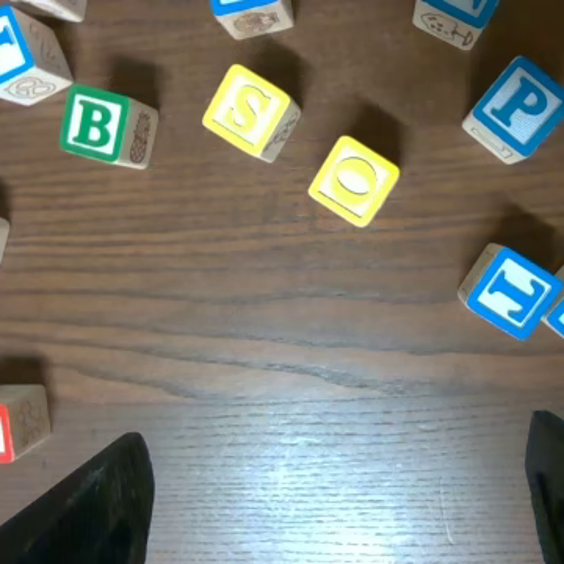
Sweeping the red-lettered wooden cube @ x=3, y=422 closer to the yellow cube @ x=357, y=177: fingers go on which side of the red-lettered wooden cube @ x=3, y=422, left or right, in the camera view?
left
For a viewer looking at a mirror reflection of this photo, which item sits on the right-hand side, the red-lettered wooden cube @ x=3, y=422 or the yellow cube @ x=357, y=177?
the red-lettered wooden cube
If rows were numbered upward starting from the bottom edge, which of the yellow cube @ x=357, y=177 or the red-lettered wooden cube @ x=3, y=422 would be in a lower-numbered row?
the red-lettered wooden cube
